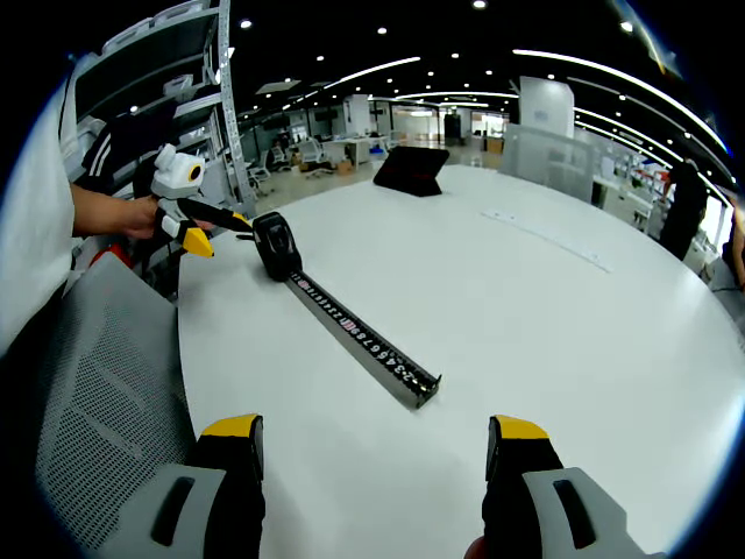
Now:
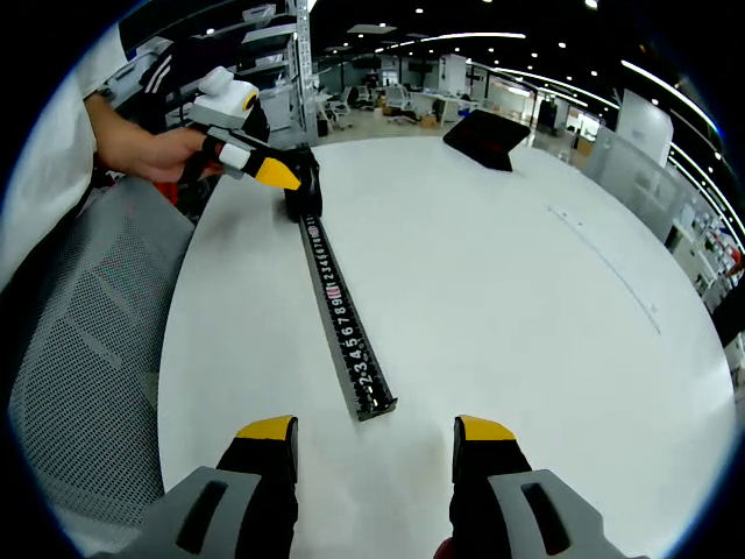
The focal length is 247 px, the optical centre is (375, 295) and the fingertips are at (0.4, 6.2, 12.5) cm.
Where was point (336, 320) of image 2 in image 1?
[363, 343]
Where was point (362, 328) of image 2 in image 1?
[387, 342]
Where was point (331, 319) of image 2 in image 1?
[358, 344]
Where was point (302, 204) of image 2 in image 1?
[283, 265]
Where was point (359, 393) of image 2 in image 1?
[410, 387]
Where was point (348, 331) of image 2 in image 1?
[376, 348]
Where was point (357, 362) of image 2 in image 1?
[395, 366]
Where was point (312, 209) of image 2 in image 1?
[293, 267]
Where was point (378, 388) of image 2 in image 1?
[421, 377]
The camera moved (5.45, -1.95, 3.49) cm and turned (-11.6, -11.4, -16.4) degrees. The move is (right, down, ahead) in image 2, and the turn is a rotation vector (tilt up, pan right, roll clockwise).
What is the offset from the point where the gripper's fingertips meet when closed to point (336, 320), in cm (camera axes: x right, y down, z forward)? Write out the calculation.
In image 1: (363, 343)
Lens distortion: small
With the camera's turn undone = (363, 343) rotated by (11.6, 11.4, 16.4) degrees = (406, 295)
Disparity in x = 406 − 336 = 70 px
Pixels from centre = 406 − 375 = 31 px
Depth = (focal length × move right − pixels from centre × move ahead) / disparity = (247 × 5.45 − 31 × 3.49) / 70 = (1346.15 − 108.19) / 70 = 1237.96 / 70 = 17.7 cm
Right of the camera = (x − centre x) × depth / focal length = (336 − 375) × 17.7 / 247 = -2.8 cm
Down from the camera = (y − centre y) × depth / focal length = (320 − 295) × 17.7 / 247 = 1.8 cm
Offset = (right, down, depth) − fingertips = (-2.8, 1.8, 17.7) − (0.4, 6.2, 12.5) = (-3.2, -4.4, 5.2) cm
Between the fingers? no
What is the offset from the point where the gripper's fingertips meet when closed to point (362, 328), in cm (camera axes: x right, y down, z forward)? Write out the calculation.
In image 1: (387, 342)
Lens distortion: small
With the camera's turn undone = (387, 342) rotated by (11.6, 11.4, 16.4) degrees = (429, 301)
Disparity in x = 429 − 362 = 67 px
Pixels from centre = 429 − 375 = 54 px
Depth = (focal length × move right − pixels from centre × move ahead) / disparity = (247 × 5.45 − 54 × 3.49) / 67 = (1346.15 − 188.46) / 67 = 1157.69 / 67 = 17.3 cm
Right of the camera = (x − centre x) × depth / focal length = (362 − 375) × 17.3 / 247 = -0.9 cm
Down from the camera = (y − centre y) × depth / focal length = (328 − 295) × 17.3 / 247 = 2.3 cm
Offset = (right, down, depth) − fingertips = (-0.9, 2.3, 17.3) − (0.4, 6.2, 12.5) = (-1.3, -3.9, 4.8) cm
Between the fingers? no
